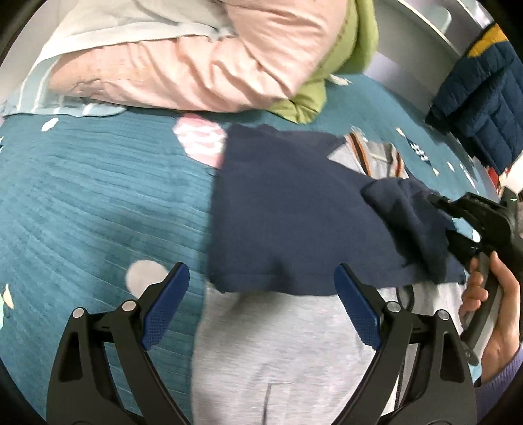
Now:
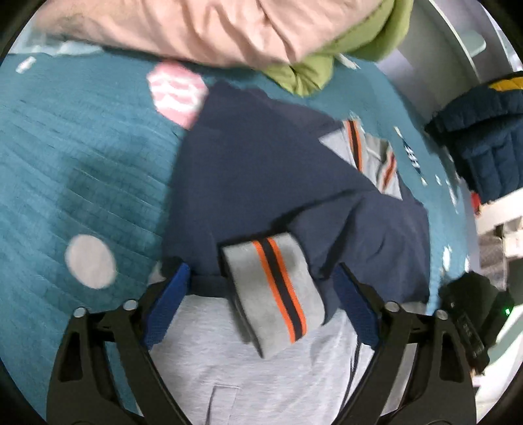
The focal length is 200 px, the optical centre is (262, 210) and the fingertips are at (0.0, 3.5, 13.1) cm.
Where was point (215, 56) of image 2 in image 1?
[227, 104]
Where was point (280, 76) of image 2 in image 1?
[282, 110]
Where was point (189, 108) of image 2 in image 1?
[214, 151]
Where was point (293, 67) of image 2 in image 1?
[291, 100]
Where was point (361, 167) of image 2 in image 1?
[369, 172]
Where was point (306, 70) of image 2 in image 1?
[303, 100]
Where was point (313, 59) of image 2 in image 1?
[307, 88]
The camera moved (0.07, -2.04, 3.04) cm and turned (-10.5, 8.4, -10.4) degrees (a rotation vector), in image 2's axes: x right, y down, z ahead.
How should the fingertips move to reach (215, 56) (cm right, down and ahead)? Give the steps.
Same point in image 1: (227, 104)
Lens distortion: too large to triangulate
Depth ≈ 14.0 cm
Right of the camera ≈ -4.3 cm
Down from the camera ≈ -14.2 cm
From the fingertips = (right, down, depth) − fingertips = (-4.3, -14.2, 14.0) − (0.0, 3.5, 13.1) = (-4.3, -17.7, 0.9) cm
If I closed now, would that point be between the fingertips? no
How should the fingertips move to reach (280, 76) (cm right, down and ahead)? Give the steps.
Same point in image 1: (282, 110)
Lens distortion: too large to triangulate
Depth ≈ 21.4 cm
Right of the camera ≈ 2.3 cm
Down from the camera ≈ -17.2 cm
From the fingertips = (right, down, depth) − fingertips = (2.3, -17.2, 21.4) − (0.0, 3.5, 13.1) = (2.3, -20.7, 8.3) cm
If I closed now, would that point be between the fingertips? no
